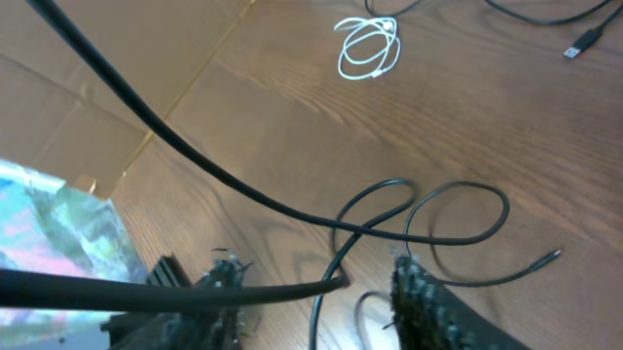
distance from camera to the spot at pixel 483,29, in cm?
46.8cm.
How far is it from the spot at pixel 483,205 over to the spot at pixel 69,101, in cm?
83.3cm.
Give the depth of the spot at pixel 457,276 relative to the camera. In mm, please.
359mm.
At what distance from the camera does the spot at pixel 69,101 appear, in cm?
69.8cm.
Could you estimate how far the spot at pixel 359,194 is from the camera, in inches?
18.2in.
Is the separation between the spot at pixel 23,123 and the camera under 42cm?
No.
